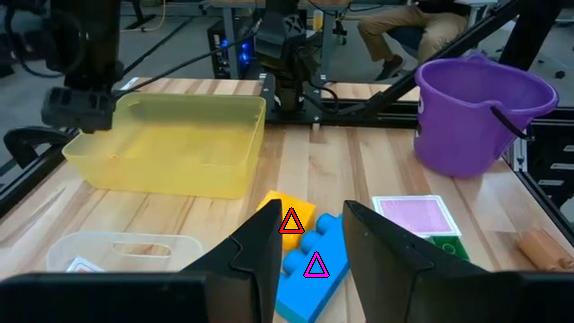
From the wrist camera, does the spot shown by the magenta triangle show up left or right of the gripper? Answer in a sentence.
Compared with the jaws, the spot shown by the magenta triangle is off to the right.

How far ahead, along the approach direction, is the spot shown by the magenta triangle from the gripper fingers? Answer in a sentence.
In the pointing direction, the distance still to close between the jaws and the spot shown by the magenta triangle is 14.6 centimetres.

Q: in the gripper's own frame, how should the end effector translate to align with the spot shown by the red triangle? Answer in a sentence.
Aligning the claw with the spot shown by the red triangle in the gripper's frame takes 0.7 centimetres to the left and 12.4 centimetres down.

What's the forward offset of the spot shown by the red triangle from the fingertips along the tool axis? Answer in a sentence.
Along the gripper's pointing direction, the spot shown by the red triangle lies ahead of the fingertips by 20.3 centimetres.

